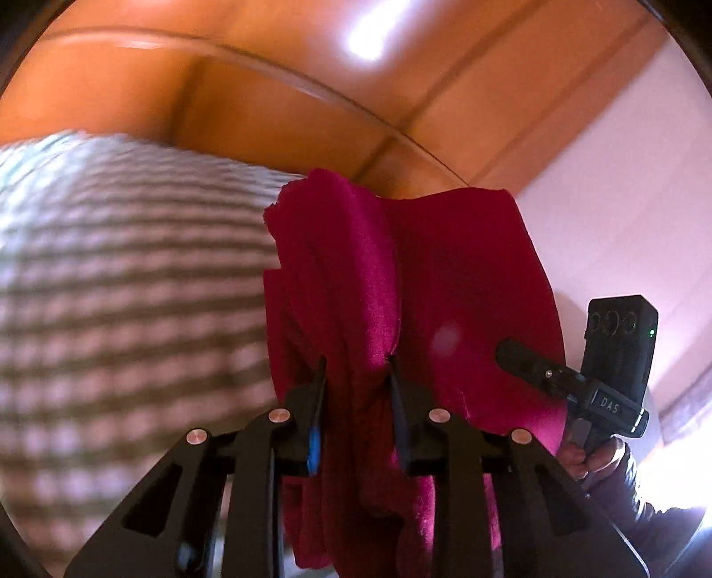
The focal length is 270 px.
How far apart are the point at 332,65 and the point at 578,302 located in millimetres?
1066

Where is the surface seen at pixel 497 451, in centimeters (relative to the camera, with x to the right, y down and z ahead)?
(4.0, 4.3, 6.2)

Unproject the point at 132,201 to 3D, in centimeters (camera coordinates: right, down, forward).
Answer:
(-19.4, -8.5, 16.7)

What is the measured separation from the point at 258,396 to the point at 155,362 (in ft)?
0.23

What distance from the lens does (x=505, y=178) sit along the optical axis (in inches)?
30.39

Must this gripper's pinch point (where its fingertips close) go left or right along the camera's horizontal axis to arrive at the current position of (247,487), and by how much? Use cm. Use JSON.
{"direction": "left", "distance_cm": 2.5}

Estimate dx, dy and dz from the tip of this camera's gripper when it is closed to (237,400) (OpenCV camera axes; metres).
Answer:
(-0.074, 0.029, 0.021)

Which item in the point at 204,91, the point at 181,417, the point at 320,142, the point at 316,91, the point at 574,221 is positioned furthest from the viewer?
the point at 574,221

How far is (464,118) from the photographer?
18.94 inches

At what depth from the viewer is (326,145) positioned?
16.94 inches

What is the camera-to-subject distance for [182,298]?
16.4 cm

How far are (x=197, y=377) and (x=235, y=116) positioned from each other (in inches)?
14.15

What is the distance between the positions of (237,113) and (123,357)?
355 mm

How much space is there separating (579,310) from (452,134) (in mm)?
800

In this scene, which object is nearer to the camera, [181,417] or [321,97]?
[181,417]

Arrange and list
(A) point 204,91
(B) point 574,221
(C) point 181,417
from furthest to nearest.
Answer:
(B) point 574,221 > (A) point 204,91 > (C) point 181,417

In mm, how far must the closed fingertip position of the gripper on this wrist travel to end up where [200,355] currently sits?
101

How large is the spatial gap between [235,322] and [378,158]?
18.38 inches

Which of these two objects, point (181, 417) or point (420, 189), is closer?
point (181, 417)

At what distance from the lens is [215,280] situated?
0.19m

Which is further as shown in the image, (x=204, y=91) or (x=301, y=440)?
(x=204, y=91)

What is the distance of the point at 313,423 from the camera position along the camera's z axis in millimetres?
77

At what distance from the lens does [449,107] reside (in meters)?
0.44

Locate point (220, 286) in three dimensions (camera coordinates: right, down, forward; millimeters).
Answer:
(-103, -9, 191)

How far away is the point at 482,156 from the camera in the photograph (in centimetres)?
62.8

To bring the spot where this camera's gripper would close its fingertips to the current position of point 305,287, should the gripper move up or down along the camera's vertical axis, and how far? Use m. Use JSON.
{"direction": "up", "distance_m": 0.040}

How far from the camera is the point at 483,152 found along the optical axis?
61.3cm
